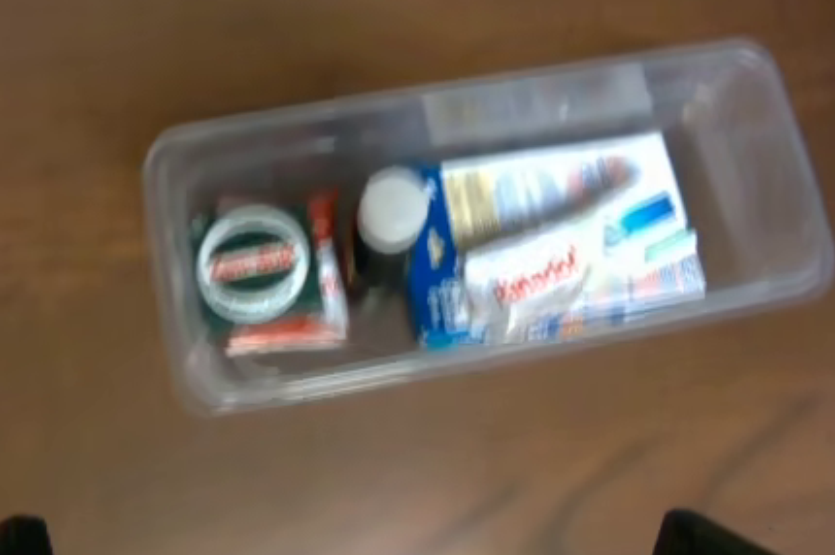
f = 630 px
### What is the longest dimension of the container? In cm, please. Leave out the unit.
32.6

### Determine the physical width of the small white-capped bottle. In cm, please. Leave out the unit.
2.9

### What's the depth of the small white-capped bottle in this frame? In cm, please. Leave out the unit.
28.8

### In three-dimensional space, how far apart are the small white-capped bottle at pixel (391,212) and the container at pixel (742,88)? In cm, please. Leave out the unit.
21.4

### What's the depth of the container in this frame? In cm, please. Leave out the unit.
33.7

